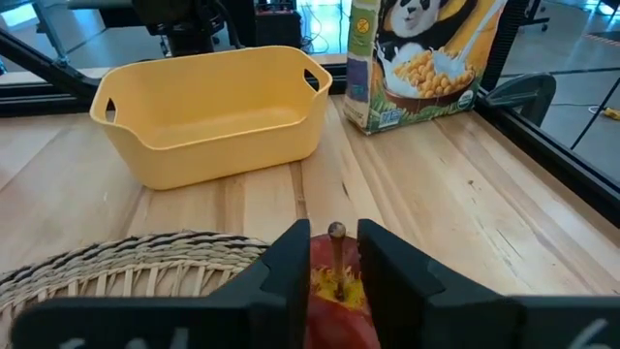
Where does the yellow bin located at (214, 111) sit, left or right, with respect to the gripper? Easy: left.
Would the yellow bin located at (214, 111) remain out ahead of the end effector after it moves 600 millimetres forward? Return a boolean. false
